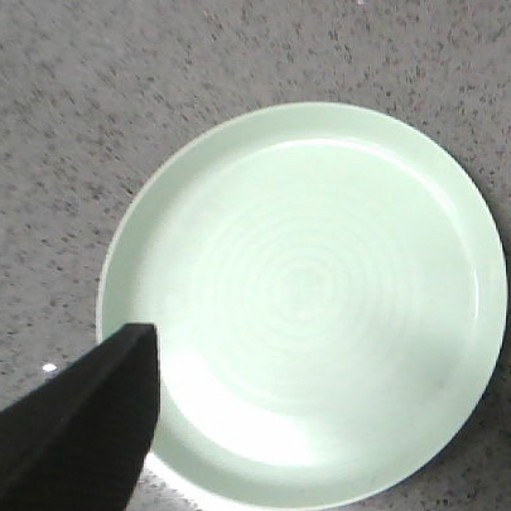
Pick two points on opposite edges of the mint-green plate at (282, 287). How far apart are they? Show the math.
Physical span ≈ 19.0 cm
Endpoints: (175, 152), (423, 465)
Apparent span = √((423 − 175)² + (465 − 152)²) = 399 px
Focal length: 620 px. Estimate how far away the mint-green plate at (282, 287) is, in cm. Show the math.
Depth = focal length × physical span / apparent span = 620 × 19.0 / 399 = 29.5 cm
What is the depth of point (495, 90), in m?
0.327
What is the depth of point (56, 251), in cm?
32.2
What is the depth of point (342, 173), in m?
0.319
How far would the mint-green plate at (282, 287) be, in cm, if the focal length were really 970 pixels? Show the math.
Depth = focal length × physical span / apparent span = 970 × 19.0 / 399 = 46.2 cm
